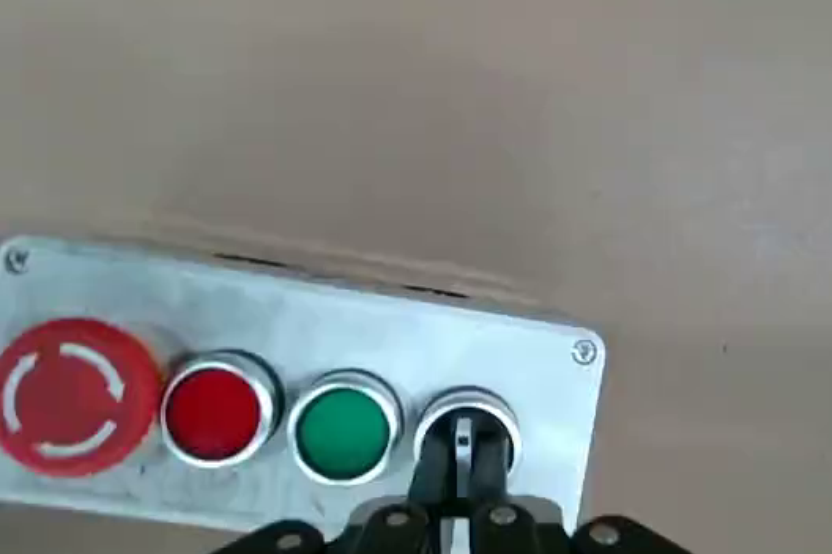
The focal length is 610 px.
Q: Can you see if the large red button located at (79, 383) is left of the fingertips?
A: yes
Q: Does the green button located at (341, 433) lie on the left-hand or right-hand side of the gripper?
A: left
